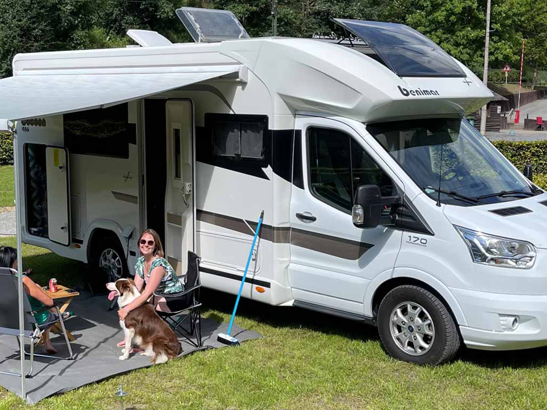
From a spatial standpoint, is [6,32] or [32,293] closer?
[32,293]

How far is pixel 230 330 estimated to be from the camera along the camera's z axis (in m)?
7.32

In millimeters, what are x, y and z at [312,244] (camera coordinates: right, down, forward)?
(370, 376, 7100)

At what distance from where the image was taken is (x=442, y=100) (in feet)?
23.1

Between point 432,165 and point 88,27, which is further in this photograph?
point 88,27

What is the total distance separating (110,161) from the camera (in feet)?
28.0

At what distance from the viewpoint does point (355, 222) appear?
21.3ft

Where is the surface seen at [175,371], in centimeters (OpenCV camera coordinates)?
(-85, 144, 643)

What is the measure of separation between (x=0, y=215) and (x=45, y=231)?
5.80 metres

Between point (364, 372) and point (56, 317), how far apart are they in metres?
2.85

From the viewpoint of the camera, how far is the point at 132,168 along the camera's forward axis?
26.9ft

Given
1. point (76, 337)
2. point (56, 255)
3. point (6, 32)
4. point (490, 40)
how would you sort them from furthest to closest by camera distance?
point (490, 40) > point (6, 32) > point (56, 255) > point (76, 337)

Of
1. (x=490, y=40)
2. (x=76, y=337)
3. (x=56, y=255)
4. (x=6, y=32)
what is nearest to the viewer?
(x=76, y=337)

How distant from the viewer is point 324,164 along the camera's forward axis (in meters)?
7.02

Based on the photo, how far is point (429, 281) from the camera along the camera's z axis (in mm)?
6300

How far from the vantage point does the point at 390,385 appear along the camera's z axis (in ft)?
19.9

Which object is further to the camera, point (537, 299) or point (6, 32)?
point (6, 32)

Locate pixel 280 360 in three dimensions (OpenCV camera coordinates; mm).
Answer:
(63, 1401, 6746)

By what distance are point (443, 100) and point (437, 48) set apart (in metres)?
1.00

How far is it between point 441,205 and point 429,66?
1.65m

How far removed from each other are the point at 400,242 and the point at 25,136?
5.60m

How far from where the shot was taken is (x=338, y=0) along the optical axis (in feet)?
160

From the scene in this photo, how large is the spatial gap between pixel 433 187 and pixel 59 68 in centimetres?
502
